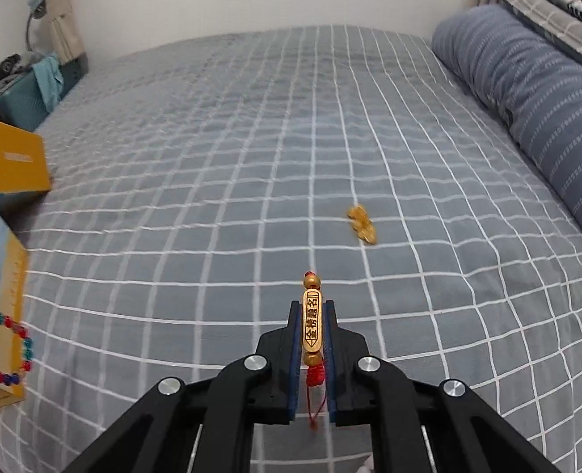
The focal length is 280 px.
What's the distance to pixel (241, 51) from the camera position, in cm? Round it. Around 72 cm
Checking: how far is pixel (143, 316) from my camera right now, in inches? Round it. Around 9 in
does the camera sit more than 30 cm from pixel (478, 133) Yes
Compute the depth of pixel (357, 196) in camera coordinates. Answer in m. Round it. Around 0.30 m
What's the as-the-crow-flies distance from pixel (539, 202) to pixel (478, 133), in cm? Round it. Around 20 cm
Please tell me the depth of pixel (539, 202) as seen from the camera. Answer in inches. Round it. Around 11 in
